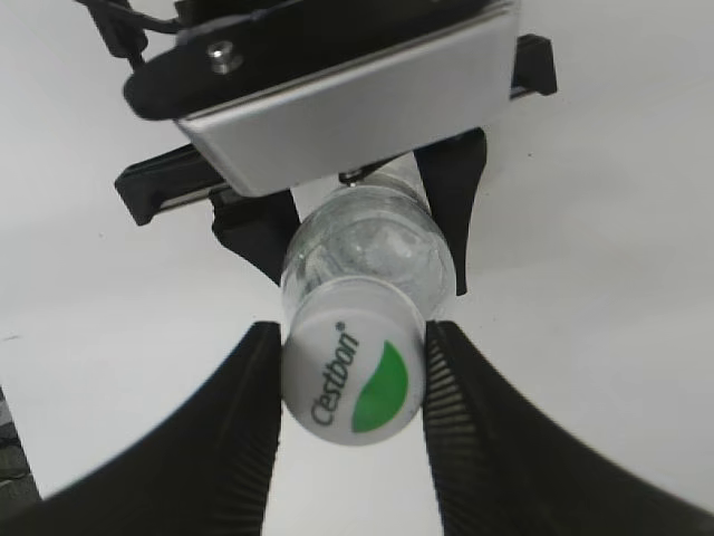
Please compute the straight-line distance between pixel x=276, y=359 and pixel x=194, y=307. Measure in m. Answer: 0.22 m.
What's the distance from my viewpoint to the cap in m? Answer: 0.12 m.
what is distance of pixel x=209, y=463 to the camera
Measure in m. Answer: 0.07 m.
